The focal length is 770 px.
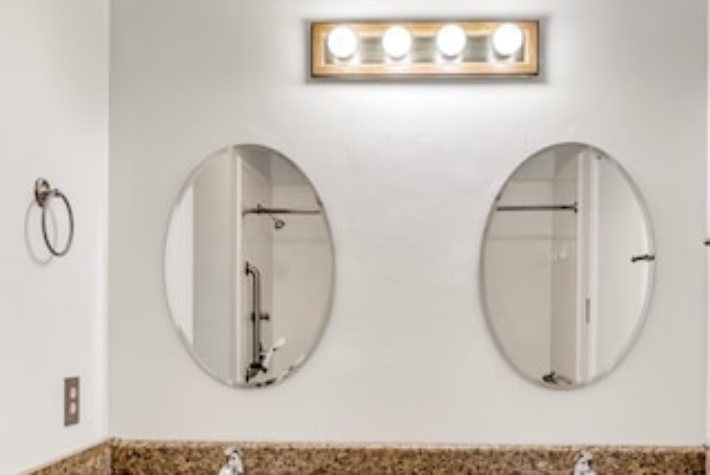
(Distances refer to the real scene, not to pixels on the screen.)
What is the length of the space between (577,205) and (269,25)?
1.00m

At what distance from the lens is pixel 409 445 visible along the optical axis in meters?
2.09

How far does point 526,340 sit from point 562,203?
15.5 inches

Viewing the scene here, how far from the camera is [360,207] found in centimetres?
219

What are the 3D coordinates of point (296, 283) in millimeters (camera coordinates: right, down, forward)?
(-164, 132, 2167)

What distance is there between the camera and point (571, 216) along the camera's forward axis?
214 centimetres

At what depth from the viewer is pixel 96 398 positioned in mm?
2085

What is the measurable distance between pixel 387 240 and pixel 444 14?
0.65 m

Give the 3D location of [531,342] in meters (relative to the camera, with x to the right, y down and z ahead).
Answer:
(0.49, 0.30, 2.10)

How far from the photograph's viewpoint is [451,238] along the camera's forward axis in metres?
2.16

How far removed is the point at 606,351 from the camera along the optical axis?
2084 millimetres

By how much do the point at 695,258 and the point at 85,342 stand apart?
1674 mm

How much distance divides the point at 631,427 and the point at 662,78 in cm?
97

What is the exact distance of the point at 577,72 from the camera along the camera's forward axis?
218 cm

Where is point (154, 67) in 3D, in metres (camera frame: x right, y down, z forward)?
(-0.56, -0.47, 2.25)

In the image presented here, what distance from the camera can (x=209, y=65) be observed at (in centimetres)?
225

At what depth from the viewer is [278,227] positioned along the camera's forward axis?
2.19 m

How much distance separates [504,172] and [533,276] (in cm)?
30
